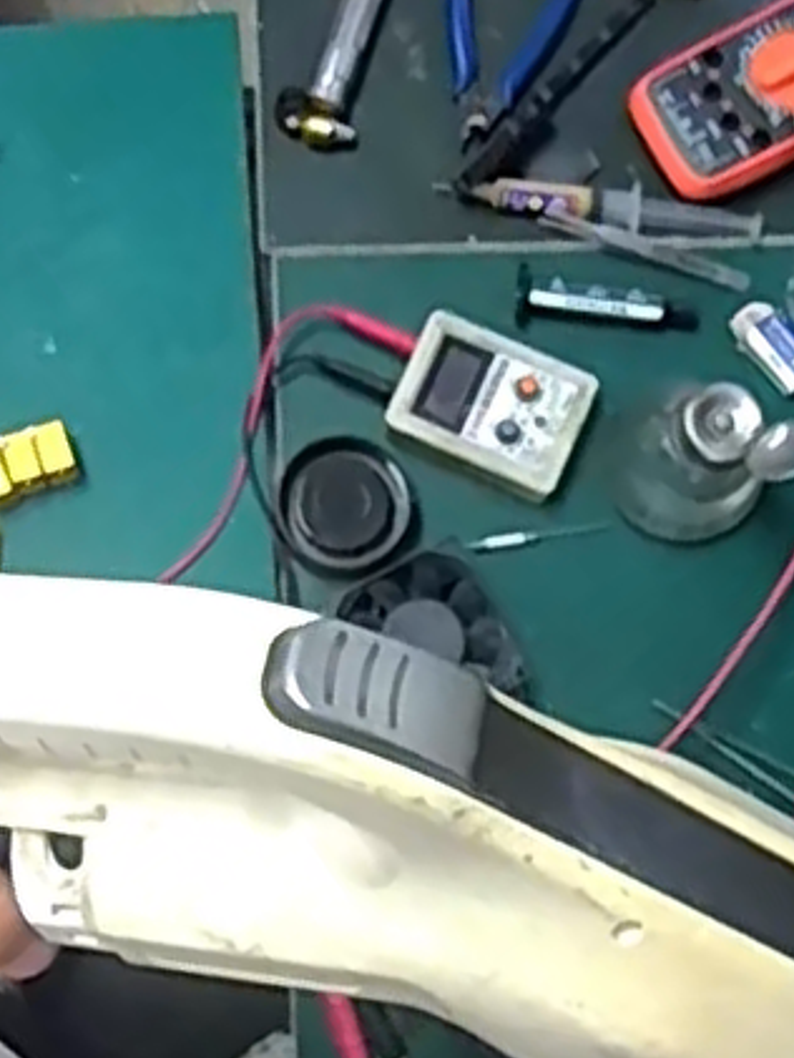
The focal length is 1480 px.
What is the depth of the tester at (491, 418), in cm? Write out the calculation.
Opposite edges: (403, 368), (577, 445)
True size ≈ 9.9 cm
Apparent size = √((577 − 403)² + (445 − 368)²) = 190 px
Depth = focal length × true size / apparent size = 1480 × 9.9 / 190 = 77.1 cm
